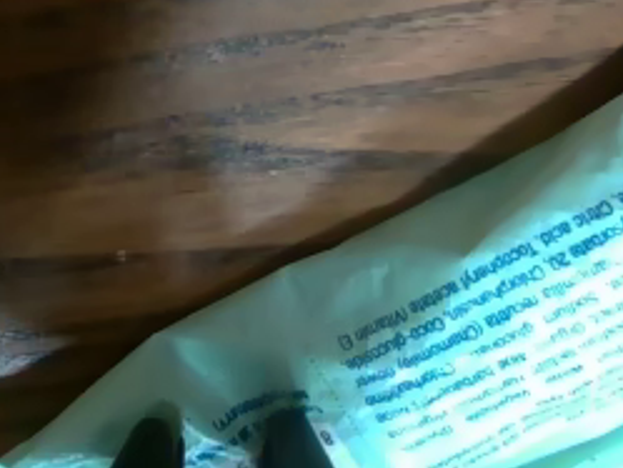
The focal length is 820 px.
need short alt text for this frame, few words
Pale green printed packet on wood
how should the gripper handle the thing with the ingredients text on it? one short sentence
Pinch it gently, since the thin, flexible wrapper can crumple or tear.
From the camera, how far is the packet at (606,341) (millimeters)?
92
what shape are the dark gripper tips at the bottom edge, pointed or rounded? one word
Rounded
